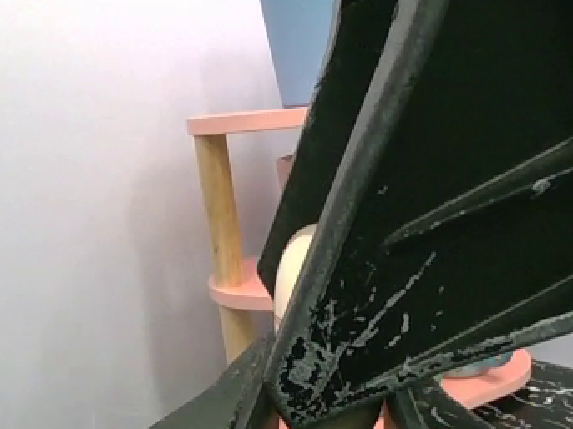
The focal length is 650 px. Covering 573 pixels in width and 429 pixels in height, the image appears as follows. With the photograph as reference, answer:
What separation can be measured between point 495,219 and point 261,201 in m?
0.766

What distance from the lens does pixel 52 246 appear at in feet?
2.270

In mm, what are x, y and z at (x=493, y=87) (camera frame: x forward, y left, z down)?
(96, -31, -19)

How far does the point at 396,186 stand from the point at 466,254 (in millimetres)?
16

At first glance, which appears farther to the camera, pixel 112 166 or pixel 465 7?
pixel 112 166

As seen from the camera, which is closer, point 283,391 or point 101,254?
point 283,391

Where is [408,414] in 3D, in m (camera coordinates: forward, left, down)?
(0.095, -0.019, 0.030)

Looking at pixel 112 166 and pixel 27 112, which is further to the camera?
pixel 112 166

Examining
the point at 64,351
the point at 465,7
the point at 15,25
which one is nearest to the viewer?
the point at 465,7

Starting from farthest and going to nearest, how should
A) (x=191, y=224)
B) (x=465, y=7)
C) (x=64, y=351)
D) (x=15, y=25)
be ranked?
1. (x=191, y=224)
2. (x=64, y=351)
3. (x=15, y=25)
4. (x=465, y=7)

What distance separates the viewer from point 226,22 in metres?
0.810

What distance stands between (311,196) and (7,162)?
0.561m

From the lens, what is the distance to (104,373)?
740 mm

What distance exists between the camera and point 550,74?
0.315 feet

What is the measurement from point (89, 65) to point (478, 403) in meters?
0.560

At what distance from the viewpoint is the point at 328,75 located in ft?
0.541

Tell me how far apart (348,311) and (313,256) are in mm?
10

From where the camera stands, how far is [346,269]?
0.334ft

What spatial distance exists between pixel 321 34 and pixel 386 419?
61.6 cm

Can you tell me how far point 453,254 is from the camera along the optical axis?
10.1 cm

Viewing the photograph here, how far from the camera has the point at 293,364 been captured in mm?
105

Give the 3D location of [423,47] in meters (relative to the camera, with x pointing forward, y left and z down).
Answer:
(0.090, -0.019, -0.023)

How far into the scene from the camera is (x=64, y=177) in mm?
695
